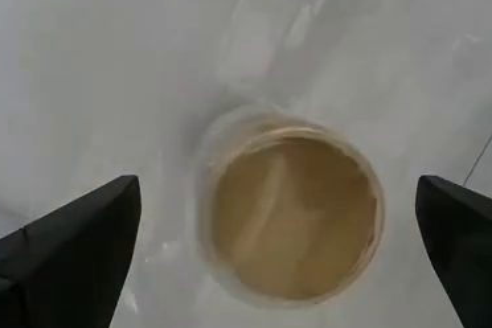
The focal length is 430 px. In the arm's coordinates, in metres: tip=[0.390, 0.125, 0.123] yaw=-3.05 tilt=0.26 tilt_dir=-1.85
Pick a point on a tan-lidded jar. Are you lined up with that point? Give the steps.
Tan-lidded jar: pixel (291, 200)
Going straight down, the gripper lands at: (272, 181)
Gap right in the picture ≈ 0.006 m
Gap up in the picture ≈ -0.007 m
Picture right, in the arm's axes = (cos(yaw), sin(yaw)) = (cos(-3.05), sin(-3.05)) = (-0.996, -0.091)
Picture up, in the arm's axes = (-sin(yaw), cos(yaw)) = (0.091, -0.996)
Move = gap right · picture right + gap up · picture up = 0.006 · (-0.996, -0.091) + (-0.007) · (0.091, -0.996) = (-0.007, 0.006) m
Target = tip + move = (0.390, 0.125) + (-0.007, 0.006) = (0.383, 0.131) m
Distance to move = √((-0.007)² + 0.006²) = 0.009 m
Lined up (within 0.02 m)? 0.009 < 0.02, so yes
